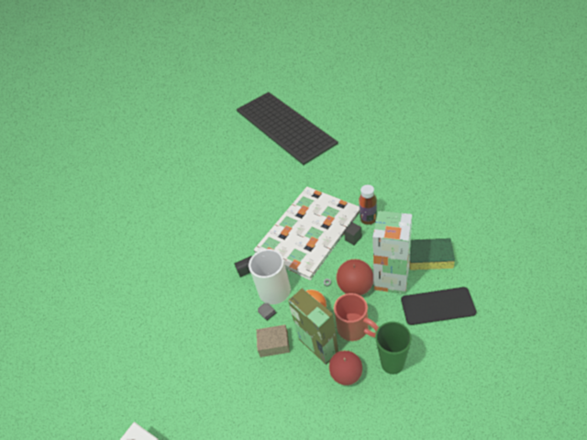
Question: How far from point [132, 328] is point [383, 21]?
[1] 674.5 cm [2] 238.9 cm [3] 401.4 cm [4] 142.2 cm
Answer: 4

Question: Need to know the nearer one: the block at [352, 233] or the cup at [393, 342].
[1] the cup [2] the block
Answer: 1

Question: Would you say point [535, 420] or point [132, 328] is farther from the camera?
[1] point [132, 328] [2] point [535, 420]
Answer: 1

Question: How much distance separates the camera from the box at [272, 341]?
[1] 155.9 cm [2] 101.7 cm
Answer: 2

